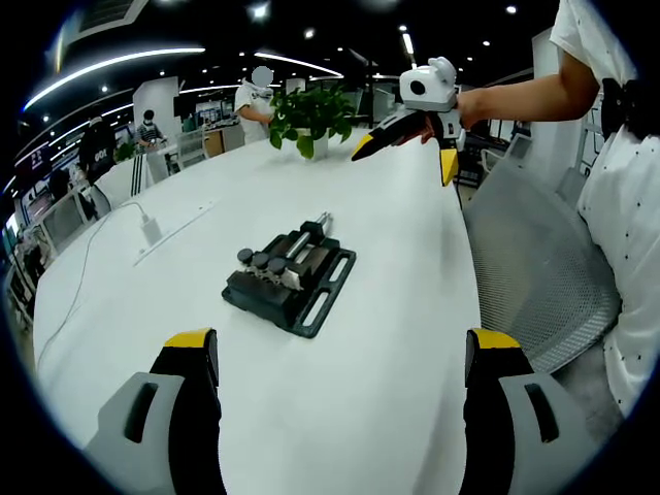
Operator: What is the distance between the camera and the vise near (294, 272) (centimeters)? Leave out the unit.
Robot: 23.2
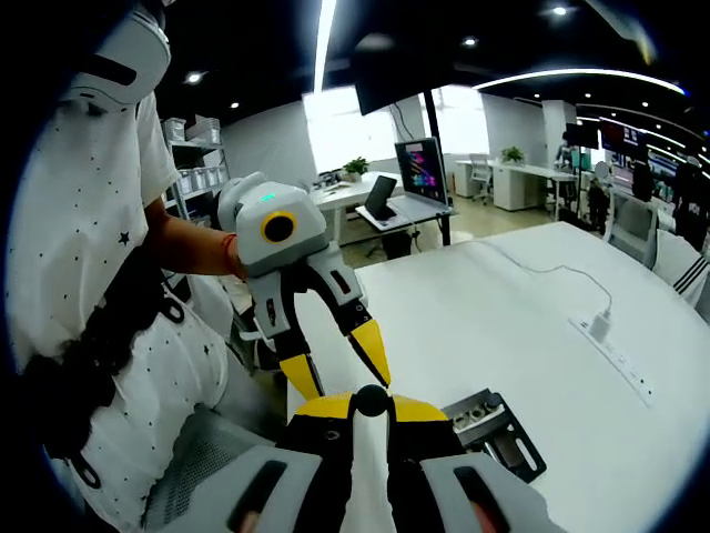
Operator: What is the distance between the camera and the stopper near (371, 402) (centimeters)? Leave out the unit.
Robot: 11.4
